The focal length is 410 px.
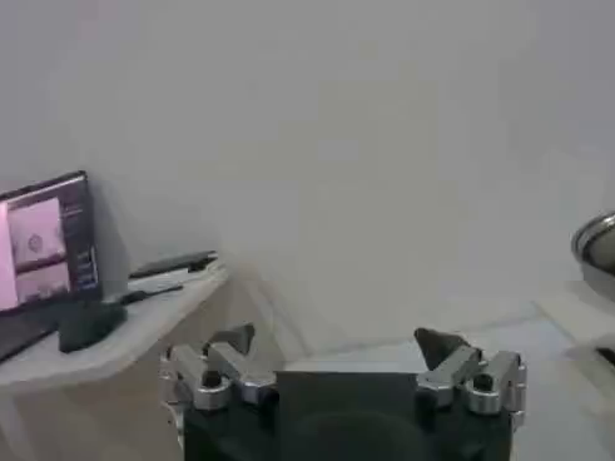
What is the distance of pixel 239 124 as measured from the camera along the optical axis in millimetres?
731

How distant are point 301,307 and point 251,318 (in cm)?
10.6

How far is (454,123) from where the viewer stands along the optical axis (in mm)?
646

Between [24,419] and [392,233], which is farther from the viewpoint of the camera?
[24,419]

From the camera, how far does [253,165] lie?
742 mm

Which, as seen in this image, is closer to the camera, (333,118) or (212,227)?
(333,118)

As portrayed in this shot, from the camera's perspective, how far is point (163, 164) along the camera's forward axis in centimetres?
78.2

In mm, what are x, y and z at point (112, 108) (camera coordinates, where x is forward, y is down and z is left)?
(780, -229, 367)

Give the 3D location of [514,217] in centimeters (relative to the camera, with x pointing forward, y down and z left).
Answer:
(65.6, -2.1, -33.3)

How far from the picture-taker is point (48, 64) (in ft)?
2.596

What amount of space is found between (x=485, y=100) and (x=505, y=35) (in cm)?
9.4

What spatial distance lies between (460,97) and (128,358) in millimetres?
590

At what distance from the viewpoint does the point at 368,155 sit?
0.691m

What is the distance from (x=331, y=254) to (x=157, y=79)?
44.5 cm

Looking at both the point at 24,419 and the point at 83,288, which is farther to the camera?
the point at 24,419

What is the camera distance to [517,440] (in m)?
0.450

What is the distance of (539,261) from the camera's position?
2.170 ft
